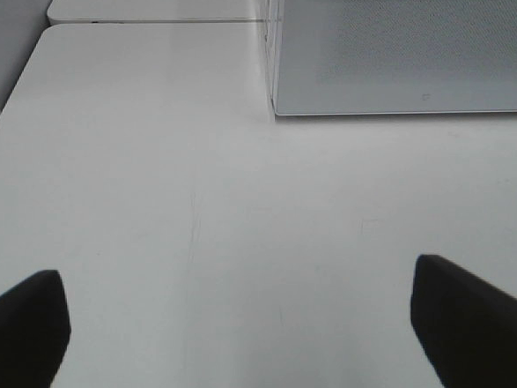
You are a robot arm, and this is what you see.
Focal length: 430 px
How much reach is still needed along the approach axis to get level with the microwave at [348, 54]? 15.9 inches.
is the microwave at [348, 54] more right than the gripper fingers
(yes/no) Yes.
